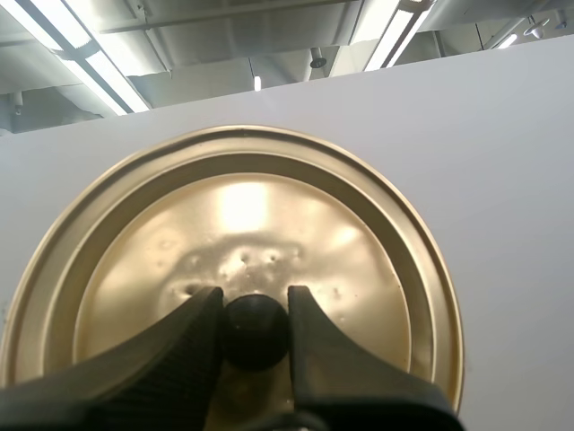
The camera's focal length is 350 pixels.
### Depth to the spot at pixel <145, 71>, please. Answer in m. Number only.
2.484

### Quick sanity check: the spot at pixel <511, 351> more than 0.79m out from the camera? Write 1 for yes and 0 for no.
0

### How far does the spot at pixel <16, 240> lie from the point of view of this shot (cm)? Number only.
38.2

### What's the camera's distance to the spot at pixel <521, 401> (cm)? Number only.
38.7

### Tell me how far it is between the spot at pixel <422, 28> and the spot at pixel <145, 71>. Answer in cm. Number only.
210.5

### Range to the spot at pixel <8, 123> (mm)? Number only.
2661

